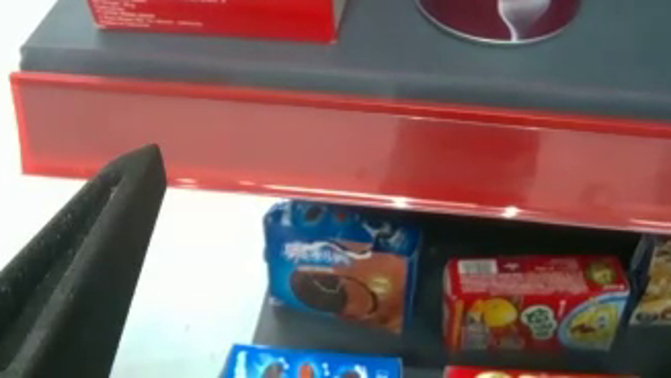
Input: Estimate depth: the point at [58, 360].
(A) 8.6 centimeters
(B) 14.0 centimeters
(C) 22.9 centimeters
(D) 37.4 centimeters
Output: (A)
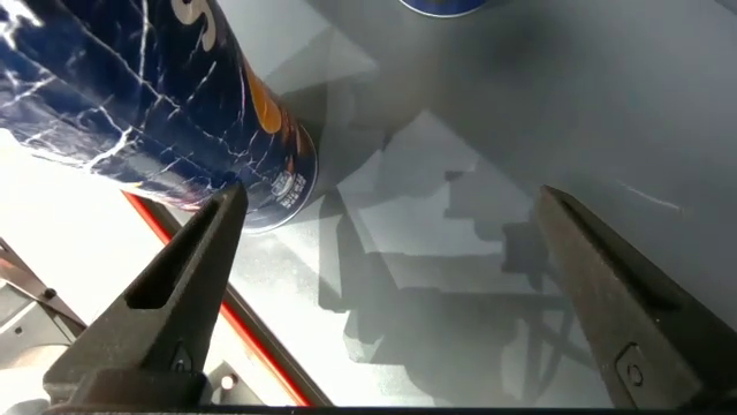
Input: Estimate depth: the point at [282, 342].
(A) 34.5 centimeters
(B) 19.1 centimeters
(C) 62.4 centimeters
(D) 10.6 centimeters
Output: (B)
